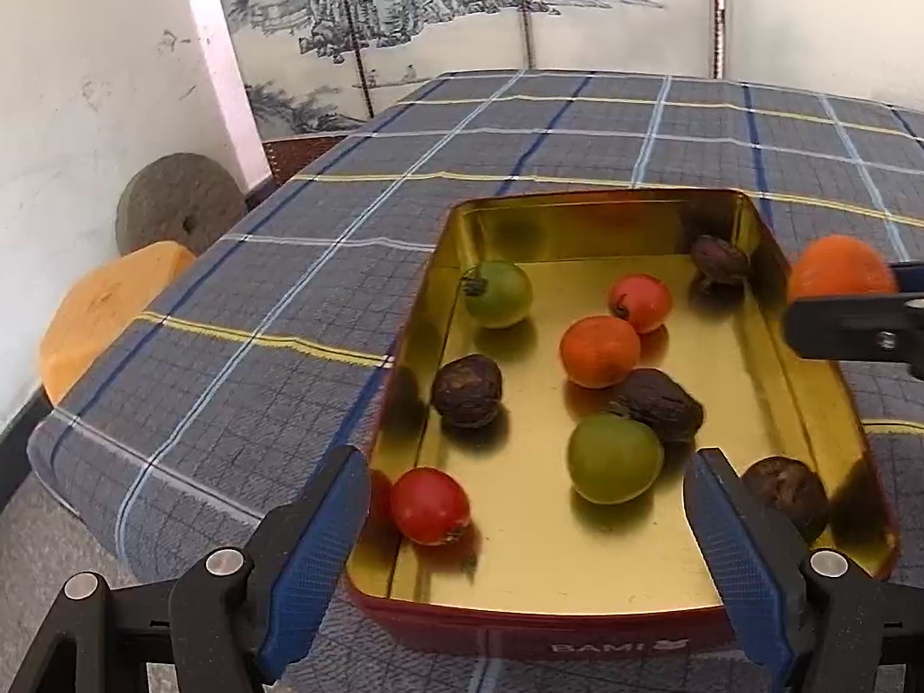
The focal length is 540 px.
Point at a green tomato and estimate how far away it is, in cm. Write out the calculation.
Pixel: (495, 290)
Edges: (463, 295), (531, 295)
Apparent size = 531 − 463 = 68 px
True size ≈ 3.6 cm
Depth = focal length × true size / apparent size = 540 × 3.6 / 68 = 28.6 cm
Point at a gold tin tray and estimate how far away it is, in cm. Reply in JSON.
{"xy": [544, 550], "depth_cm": 19.4}
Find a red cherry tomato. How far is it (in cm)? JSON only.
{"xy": [427, 498], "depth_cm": 18.5}
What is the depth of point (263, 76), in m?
1.44
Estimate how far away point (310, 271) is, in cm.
36.9
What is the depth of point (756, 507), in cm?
8.5
